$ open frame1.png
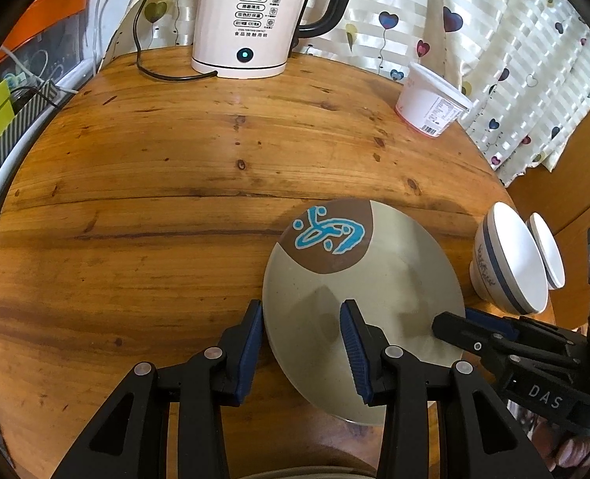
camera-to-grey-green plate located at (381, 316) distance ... 14.0 centimeters
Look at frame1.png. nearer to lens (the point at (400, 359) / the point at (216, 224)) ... the point at (400, 359)
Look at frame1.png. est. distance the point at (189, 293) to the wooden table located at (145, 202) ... 7.6 centimeters
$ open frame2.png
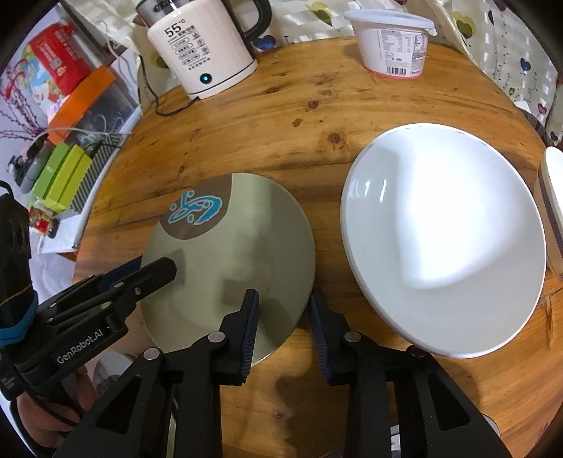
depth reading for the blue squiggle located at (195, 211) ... 16.8 centimeters
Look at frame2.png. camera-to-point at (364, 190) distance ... 8.5 centimeters
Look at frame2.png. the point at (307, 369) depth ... 11.6 centimeters
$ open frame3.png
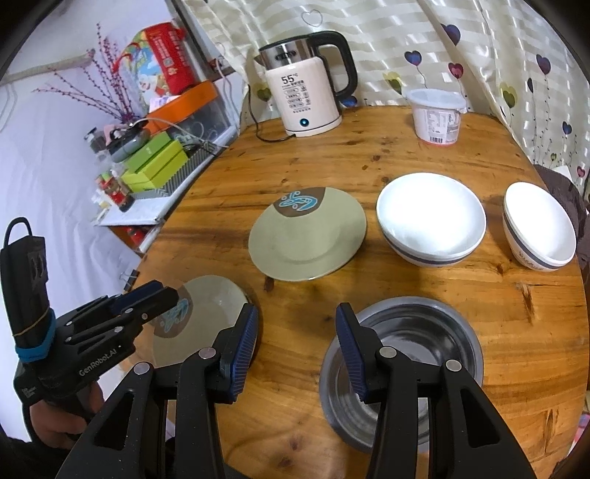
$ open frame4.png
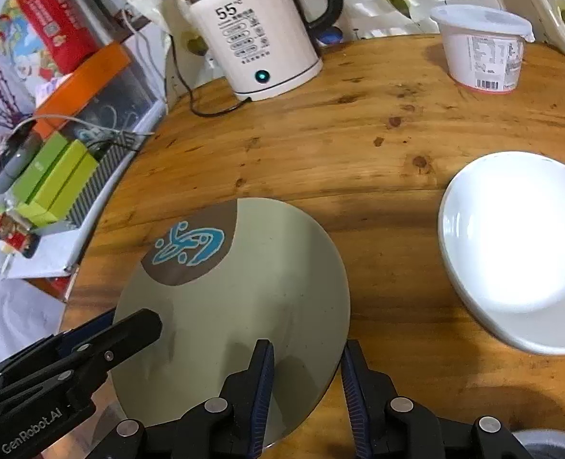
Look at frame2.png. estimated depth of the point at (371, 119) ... 17.3 centimeters
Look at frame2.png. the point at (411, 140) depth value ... 8.4 centimeters
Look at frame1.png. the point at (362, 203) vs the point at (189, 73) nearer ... the point at (362, 203)
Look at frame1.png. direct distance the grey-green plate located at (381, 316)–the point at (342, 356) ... 4.1 centimeters
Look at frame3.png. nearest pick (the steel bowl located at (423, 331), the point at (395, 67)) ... the steel bowl located at (423, 331)
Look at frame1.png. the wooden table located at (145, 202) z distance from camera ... 14.7 centimeters
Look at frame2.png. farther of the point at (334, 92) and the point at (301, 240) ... the point at (334, 92)
